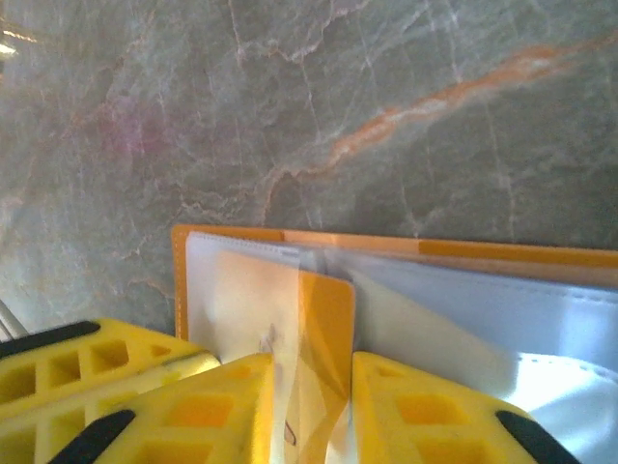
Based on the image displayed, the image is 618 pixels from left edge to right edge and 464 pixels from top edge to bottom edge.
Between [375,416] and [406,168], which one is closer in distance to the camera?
[375,416]

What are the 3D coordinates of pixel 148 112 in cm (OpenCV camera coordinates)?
(-7.0, -4.9, 16.0)

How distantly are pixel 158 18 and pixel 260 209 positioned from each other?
0.092 m

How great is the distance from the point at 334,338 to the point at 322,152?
0.048 m

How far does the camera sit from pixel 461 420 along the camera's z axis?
0.064m

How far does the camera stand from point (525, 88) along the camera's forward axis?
0.227 feet

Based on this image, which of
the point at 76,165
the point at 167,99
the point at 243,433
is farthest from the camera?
the point at 76,165

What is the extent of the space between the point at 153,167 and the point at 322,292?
0.107 meters

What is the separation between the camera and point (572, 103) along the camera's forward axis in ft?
0.213

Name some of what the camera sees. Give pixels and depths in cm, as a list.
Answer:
- gold credit card (326, 329): 9.4 cm

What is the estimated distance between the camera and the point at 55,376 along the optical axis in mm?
108

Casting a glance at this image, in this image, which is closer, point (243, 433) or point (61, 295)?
point (243, 433)

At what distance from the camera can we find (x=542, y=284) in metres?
0.066

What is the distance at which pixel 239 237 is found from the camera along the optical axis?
0.127 meters

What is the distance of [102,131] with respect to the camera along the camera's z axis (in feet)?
0.630

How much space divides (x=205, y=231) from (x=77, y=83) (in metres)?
0.139

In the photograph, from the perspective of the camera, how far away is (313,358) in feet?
0.320

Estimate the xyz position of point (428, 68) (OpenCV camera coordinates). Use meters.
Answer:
(0.025, -0.034, 0.081)
